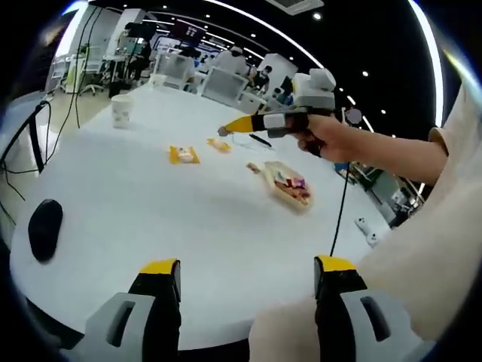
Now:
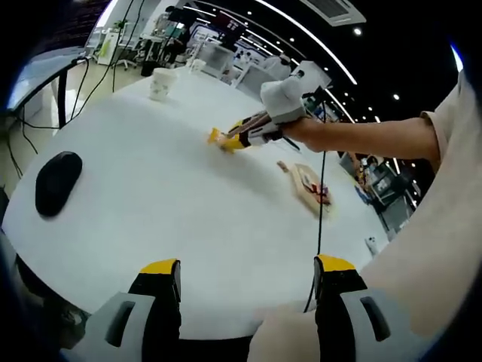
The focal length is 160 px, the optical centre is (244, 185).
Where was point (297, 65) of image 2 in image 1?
[262, 60]
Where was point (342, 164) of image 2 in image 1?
hidden
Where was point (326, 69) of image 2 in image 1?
[291, 58]
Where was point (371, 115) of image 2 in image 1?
[343, 95]
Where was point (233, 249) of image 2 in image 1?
[207, 262]
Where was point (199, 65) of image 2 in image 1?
[160, 80]
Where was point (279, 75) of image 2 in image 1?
[243, 73]
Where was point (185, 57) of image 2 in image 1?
[150, 71]
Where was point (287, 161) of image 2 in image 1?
[257, 161]
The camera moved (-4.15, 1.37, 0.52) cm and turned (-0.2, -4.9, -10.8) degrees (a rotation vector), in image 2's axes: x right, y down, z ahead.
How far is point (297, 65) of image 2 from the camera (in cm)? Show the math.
In image 1: (262, 60)
Lens distortion: too large to triangulate
Depth by eye: about 476.5 cm
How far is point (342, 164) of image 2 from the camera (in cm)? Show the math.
In image 1: hidden, so can't triangulate
Depth by eye: about 151.9 cm
